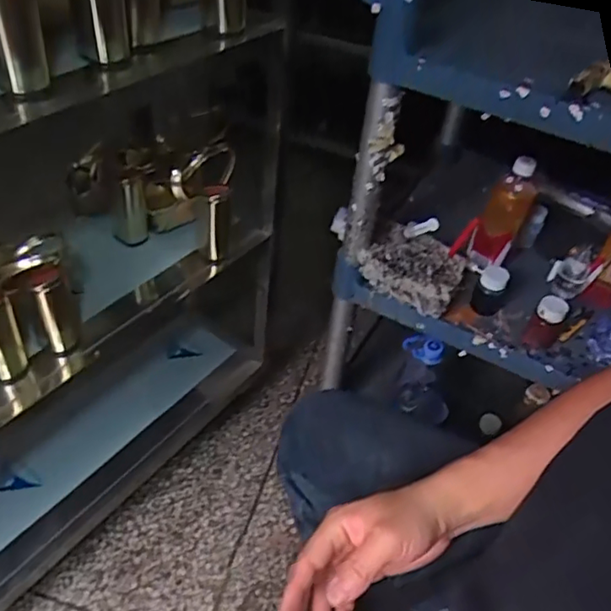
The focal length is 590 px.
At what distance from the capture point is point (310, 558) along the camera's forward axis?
1.557 ft

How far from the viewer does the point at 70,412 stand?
1.09m

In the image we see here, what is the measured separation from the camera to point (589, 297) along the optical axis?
901 mm

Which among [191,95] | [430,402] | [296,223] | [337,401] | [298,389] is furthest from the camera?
[296,223]

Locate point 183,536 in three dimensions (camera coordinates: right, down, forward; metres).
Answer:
(-0.228, 0.431, 1.104)

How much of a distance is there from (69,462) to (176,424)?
205mm

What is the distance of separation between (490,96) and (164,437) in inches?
32.86

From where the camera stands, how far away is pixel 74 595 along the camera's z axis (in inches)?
39.67

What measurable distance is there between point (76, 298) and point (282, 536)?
1.946 feet

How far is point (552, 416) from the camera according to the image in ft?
1.71

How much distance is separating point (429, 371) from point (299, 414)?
29.5 cm

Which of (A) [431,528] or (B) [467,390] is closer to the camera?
(A) [431,528]

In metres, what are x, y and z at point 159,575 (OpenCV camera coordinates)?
(-0.259, 0.480, 1.051)

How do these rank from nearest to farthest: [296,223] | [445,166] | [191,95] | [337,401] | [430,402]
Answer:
[337,401]
[191,95]
[430,402]
[445,166]
[296,223]

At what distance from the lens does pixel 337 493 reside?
671mm

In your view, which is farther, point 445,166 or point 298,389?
point 298,389

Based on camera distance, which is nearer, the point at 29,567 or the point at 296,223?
the point at 29,567

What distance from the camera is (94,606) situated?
3.280 ft

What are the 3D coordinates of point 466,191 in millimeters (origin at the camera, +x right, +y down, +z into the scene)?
(326, -232, 1198)

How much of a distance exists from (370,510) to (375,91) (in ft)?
1.57

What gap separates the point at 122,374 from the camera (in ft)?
3.81

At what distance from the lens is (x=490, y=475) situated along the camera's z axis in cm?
49.9

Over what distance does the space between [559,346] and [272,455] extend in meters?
0.64
